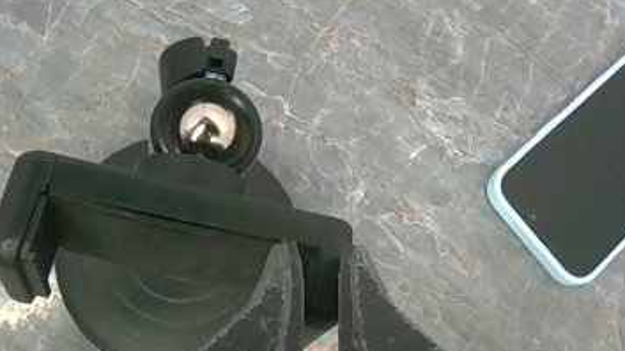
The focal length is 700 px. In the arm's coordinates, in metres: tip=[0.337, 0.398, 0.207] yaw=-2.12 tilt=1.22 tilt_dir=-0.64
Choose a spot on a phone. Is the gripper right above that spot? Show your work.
Phone: at (579, 190)
Going straight down, the gripper lands at: (238, 348)
Error right in the picture ≈ 0.179 m
Error up in the picture ≈ 0.083 m
Picture right, in the arm's axes = (cos(yaw), sin(yaw)) = (cos(-2.12), sin(-2.12)) = (-0.522, -0.853)
Picture up, in the arm's axes = (-sin(yaw), cos(yaw)) = (0.853, -0.522)
Move = error right * picture right + error up * picture up = 0.179 * (-0.522, -0.853) + 0.083 * (0.853, -0.522) = (-0.023, -0.196) m
Target = tip + move = (0.337, 0.398) + (-0.023, -0.196) = (0.314, 0.202) m
Length of the move = sqrt((-0.023)^2 + (-0.196)^2) = 0.197 m
Lined up (within 0.02 m)? 0.197 >= 0.02, so no
